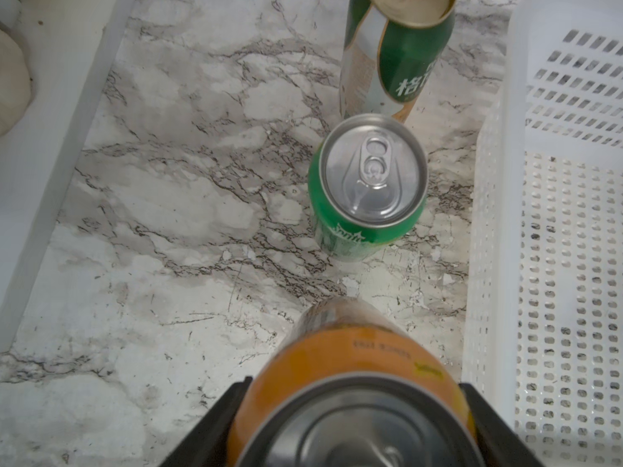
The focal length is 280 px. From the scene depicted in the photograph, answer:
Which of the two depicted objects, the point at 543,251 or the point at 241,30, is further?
the point at 241,30

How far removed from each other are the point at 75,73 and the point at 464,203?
0.340 m

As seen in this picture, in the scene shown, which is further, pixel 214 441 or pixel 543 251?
pixel 543 251

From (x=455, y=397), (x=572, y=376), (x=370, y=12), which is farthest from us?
(x=572, y=376)

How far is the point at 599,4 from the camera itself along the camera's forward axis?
0.524ft

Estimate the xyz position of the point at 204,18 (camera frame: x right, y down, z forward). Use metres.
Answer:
(-0.096, -0.185, 0.277)

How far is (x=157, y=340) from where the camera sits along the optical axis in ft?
0.755

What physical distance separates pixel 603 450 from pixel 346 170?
31.3 cm

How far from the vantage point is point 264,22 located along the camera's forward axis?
0.277 metres

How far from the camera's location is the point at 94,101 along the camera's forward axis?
0.260m

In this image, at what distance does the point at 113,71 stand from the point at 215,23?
0.096 meters

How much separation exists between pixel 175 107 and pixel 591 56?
0.327 m

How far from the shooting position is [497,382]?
12.2 cm

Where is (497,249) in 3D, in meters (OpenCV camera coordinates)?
(0.099, 0.008, 0.138)

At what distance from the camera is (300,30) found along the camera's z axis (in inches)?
10.84

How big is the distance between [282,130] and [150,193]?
0.119m

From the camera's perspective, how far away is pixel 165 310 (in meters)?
0.233

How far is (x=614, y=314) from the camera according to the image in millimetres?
223

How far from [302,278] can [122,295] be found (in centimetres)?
13.6

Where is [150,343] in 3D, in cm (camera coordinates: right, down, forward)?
(-11.9, 7.8, 23.0)

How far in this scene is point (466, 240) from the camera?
239mm

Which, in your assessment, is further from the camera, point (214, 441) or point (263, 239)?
point (263, 239)

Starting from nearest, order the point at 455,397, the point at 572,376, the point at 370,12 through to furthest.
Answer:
the point at 455,397 → the point at 370,12 → the point at 572,376
